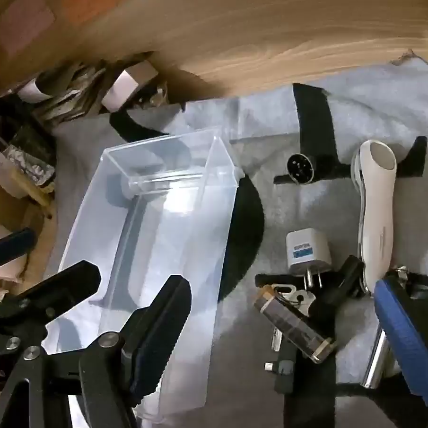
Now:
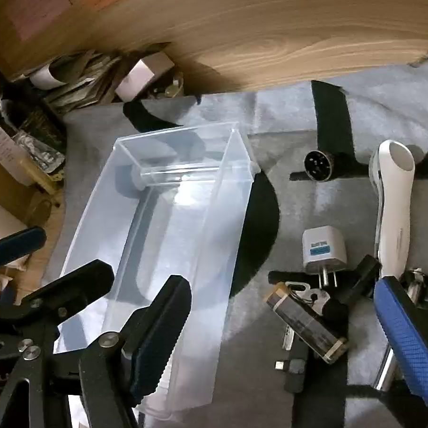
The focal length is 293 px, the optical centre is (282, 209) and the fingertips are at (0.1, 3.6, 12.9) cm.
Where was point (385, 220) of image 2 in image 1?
[367, 220]
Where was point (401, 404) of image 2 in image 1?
[393, 402]
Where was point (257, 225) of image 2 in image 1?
[243, 229]
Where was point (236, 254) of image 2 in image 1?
[223, 259]
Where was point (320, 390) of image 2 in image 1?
[310, 390]
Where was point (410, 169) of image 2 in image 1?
[392, 168]
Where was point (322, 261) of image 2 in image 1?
[306, 263]
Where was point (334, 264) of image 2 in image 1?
[318, 266]
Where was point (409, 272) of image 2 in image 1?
[394, 271]
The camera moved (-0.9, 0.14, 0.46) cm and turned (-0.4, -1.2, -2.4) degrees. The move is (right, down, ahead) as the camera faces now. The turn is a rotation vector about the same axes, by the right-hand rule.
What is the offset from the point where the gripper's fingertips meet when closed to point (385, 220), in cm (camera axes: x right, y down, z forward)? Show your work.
In image 1: (367, 220)
Lens distortion: too large to triangulate
Estimated depth ≈ 23.3 cm
Right of the camera ≈ 8.6 cm
Down from the camera ≈ 1.0 cm
Offset = (right, down, depth) − fingertips = (8.6, 1.0, 23.3) − (0.1, 3.6, 12.9) = (8.5, -2.6, 10.4) cm
Is that point where the fingertips would close? no
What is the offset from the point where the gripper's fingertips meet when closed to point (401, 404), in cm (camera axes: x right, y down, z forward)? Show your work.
In image 1: (393, 402)
Lens distortion: too large to triangulate
Estimated depth ≈ 17.3 cm
Right of the camera ≈ 9.1 cm
Down from the camera ≈ 14.9 cm
Offset = (right, down, depth) − fingertips = (9.1, 14.9, 17.3) − (0.1, 3.6, 12.9) = (9.0, 11.3, 4.4) cm
Is that point where the fingertips would close? no
